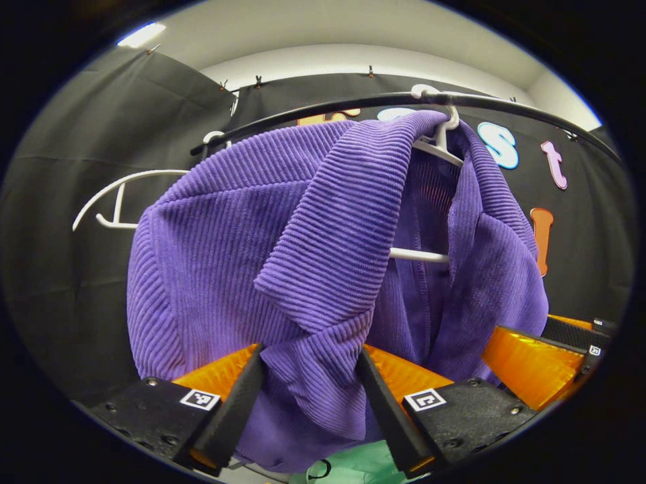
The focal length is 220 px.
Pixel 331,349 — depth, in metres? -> The depth is 0.096 m.
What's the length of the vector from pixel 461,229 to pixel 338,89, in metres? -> 0.920 m
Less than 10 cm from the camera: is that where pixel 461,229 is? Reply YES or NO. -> NO
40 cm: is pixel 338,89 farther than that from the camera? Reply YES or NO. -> YES
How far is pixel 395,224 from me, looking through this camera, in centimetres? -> The camera is 10.1 cm from pixel 395,224.
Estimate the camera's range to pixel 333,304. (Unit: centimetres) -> The depth is 9.7 cm.
